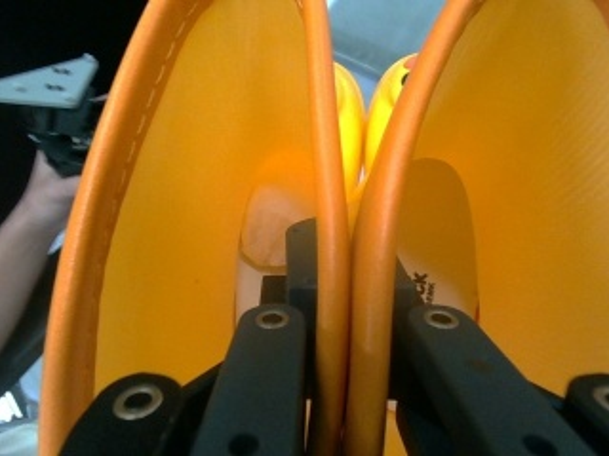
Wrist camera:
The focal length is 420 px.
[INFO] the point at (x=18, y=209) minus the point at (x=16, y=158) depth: -29.2 inches
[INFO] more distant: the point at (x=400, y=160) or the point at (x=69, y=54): The point at (x=69, y=54)
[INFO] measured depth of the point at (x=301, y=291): 3.2 inches
